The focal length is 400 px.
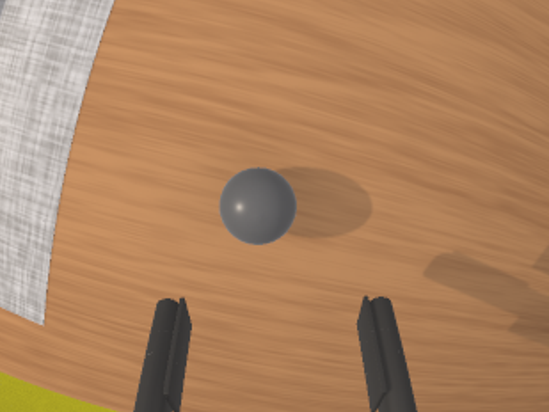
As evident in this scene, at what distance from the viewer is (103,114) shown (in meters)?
0.206

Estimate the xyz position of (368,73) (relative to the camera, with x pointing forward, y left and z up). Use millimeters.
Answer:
(210, -52, 73)

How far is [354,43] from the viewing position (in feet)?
0.671

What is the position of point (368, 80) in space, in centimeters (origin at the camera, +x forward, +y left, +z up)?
(21.1, -5.2, 7.0)

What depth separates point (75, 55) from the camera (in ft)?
0.640

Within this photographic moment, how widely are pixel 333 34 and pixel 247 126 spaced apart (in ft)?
0.228

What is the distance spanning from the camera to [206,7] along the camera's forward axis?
19.4cm

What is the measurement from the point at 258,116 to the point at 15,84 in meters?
0.148

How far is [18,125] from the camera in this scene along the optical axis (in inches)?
7.97

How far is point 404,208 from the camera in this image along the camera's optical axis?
232 mm

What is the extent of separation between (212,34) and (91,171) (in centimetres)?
10.3

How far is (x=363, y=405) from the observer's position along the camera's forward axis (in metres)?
0.274

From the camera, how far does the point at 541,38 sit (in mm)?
207
